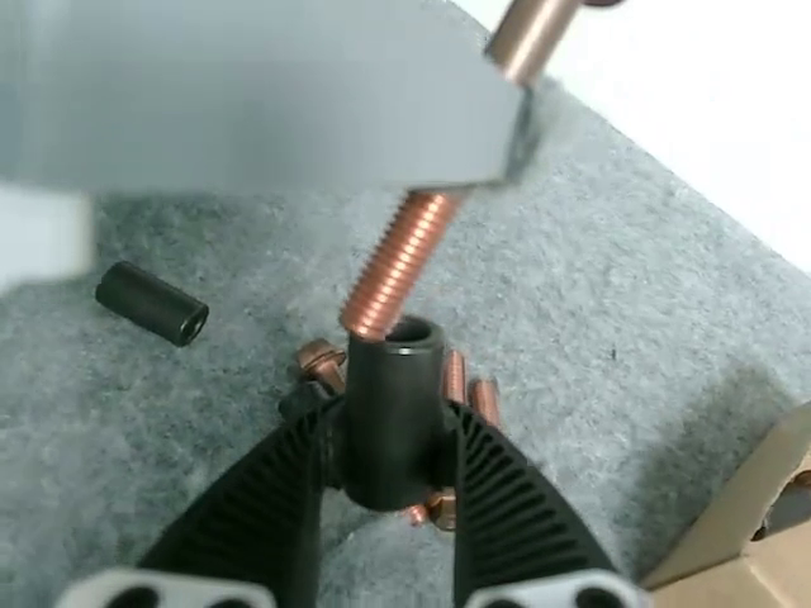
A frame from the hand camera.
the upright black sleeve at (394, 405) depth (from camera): 4.4 inches.
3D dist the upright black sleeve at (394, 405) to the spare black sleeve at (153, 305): 4.8 inches.
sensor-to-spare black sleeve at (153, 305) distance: 7.7 inches.
